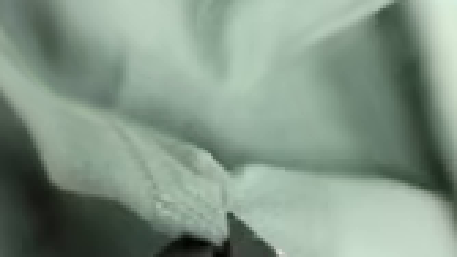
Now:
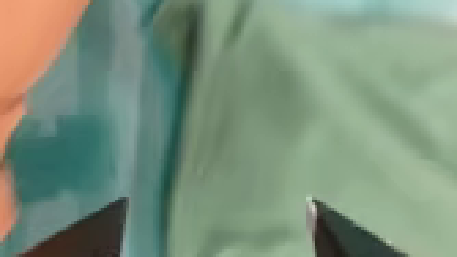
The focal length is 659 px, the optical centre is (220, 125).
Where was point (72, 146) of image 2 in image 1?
out of view
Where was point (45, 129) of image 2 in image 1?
out of view
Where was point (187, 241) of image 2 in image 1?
out of view
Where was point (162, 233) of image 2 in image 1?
out of view
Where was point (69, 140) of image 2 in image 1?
out of view
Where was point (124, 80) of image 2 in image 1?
out of view
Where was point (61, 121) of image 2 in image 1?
out of view
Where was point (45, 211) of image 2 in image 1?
out of view
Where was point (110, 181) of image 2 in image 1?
out of view
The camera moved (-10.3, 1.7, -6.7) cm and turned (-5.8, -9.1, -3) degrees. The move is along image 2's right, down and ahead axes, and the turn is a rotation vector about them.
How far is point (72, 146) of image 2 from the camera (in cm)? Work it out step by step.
In image 1: out of view, so can't triangulate
Depth ≈ 30.9 cm
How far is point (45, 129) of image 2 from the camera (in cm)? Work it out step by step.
In image 1: out of view, so can't triangulate
Depth ≈ 30.5 cm
